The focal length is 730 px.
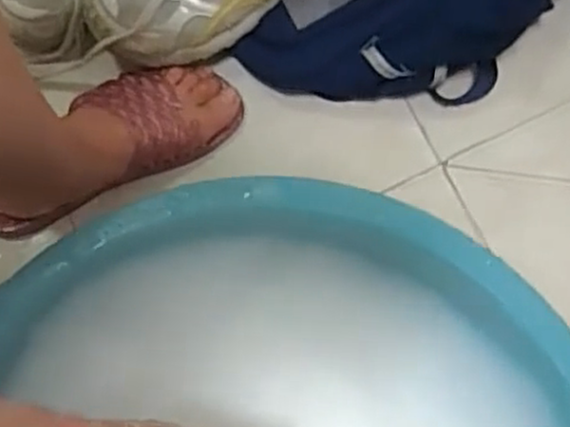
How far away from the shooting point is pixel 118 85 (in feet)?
1.970

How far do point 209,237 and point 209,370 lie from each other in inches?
3.19

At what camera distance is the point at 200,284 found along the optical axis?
420 mm

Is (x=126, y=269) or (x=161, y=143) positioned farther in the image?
(x=161, y=143)

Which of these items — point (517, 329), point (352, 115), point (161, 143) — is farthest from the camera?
point (352, 115)

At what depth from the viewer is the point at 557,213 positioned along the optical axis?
2.043ft

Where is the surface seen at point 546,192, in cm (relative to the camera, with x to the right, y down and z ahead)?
(22.0, -1.7, 62.7)

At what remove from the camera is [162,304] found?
1.377 feet

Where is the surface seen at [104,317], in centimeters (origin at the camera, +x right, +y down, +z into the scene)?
(-10.5, 6.0, 41.5)

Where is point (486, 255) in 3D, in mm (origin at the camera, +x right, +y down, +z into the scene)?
(110, 24, 404)

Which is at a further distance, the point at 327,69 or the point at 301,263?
the point at 327,69

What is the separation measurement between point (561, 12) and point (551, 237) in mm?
202

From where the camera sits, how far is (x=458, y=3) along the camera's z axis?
57.8 cm

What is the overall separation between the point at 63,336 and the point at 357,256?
17.4 cm

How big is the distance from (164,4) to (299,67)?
4.65 inches

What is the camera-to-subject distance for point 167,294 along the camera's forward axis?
419 millimetres

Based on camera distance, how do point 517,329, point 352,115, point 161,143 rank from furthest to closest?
point 352,115
point 161,143
point 517,329

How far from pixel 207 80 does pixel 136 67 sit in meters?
0.059

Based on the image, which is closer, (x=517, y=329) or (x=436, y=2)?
(x=517, y=329)

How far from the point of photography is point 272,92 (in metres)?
0.639

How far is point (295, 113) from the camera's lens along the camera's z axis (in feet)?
2.095

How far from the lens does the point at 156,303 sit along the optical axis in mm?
419

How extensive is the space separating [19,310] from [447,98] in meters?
0.398
